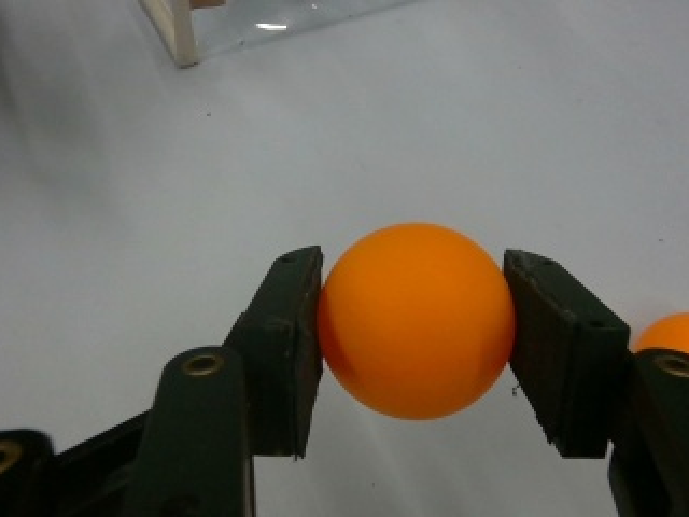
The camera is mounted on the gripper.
Who is nearer to the camera, pixel 524,337 or pixel 177,431?
In the depth comparison of pixel 524,337 and pixel 177,431, the closer one is pixel 177,431.
Looking at this photo, what's the depth of the held orange ball? A rough figure will do.
Measured from the camera, the held orange ball is 8 cm away.
Determine the distance from pixel 670,59 to pixel 218,309. A rough figure will do.
The distance of pixel 670,59 from pixel 218,309 is about 28 cm.
